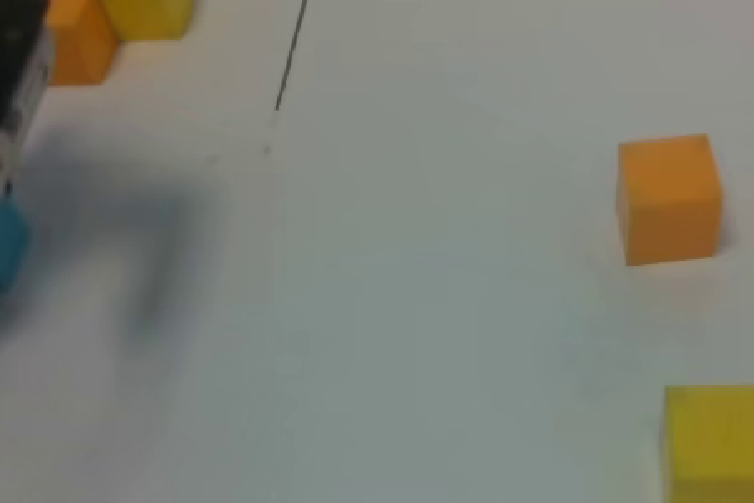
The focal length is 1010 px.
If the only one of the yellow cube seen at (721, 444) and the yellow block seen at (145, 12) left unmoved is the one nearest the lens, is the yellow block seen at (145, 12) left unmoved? No
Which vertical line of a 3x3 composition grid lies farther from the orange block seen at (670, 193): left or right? Left
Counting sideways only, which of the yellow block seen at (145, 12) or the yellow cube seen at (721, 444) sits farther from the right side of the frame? The yellow block
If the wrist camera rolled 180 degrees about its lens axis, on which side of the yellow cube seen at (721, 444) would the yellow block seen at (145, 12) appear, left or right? Right
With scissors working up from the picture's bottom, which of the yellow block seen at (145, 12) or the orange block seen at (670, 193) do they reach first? The orange block
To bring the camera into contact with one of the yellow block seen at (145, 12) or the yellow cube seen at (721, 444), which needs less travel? The yellow cube
